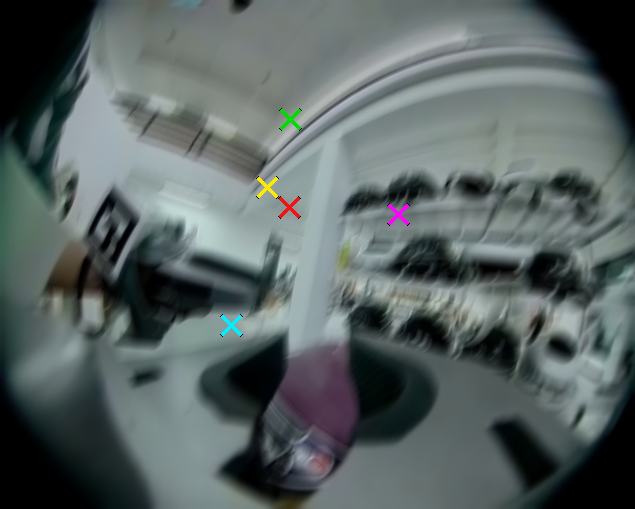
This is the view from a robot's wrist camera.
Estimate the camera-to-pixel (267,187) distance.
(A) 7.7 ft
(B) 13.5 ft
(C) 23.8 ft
(A) 7.7 ft
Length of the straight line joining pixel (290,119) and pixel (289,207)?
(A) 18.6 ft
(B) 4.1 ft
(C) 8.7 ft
(C) 8.7 ft
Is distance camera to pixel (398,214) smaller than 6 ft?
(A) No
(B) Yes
(B) Yes
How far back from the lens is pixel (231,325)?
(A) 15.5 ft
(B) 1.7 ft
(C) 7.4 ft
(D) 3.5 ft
(C) 7.4 ft
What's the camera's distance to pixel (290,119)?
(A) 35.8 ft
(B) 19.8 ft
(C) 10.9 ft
(C) 10.9 ft
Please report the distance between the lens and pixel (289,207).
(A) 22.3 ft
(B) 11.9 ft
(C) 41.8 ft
(B) 11.9 ft
